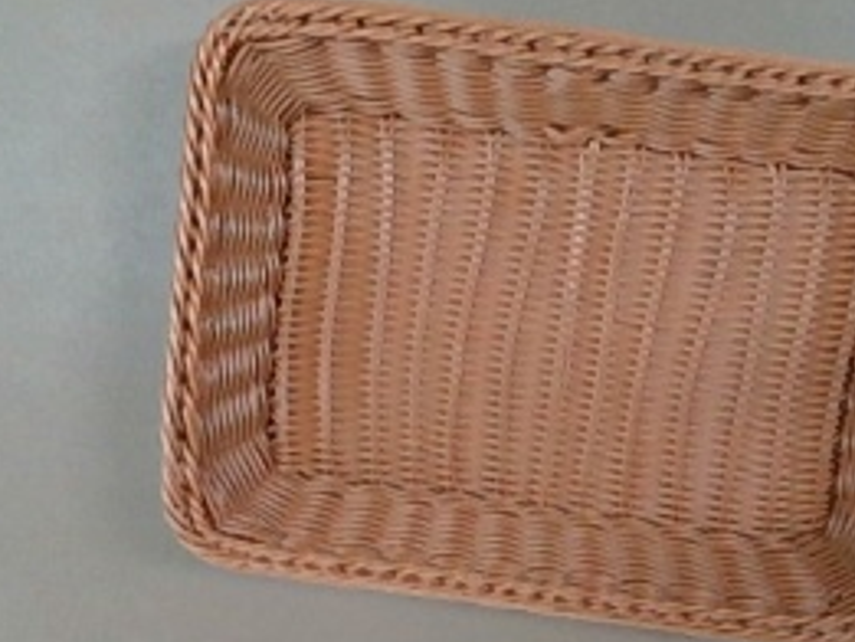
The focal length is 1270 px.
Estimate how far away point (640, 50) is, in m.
0.521
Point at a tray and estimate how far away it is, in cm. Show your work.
Pixel: (591, 325)
Endpoints: (534, 606), (613, 38)
Apparent span = √((613 − 534)² + (606 − 38)²) = 573 px
Actual span ≈ 24.4 cm
Distance = focal length × actual span ÷ apparent span = 1270 × 24.4 ÷ 573 = 54.1 cm
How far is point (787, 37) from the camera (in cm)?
57.3
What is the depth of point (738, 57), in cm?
52.1
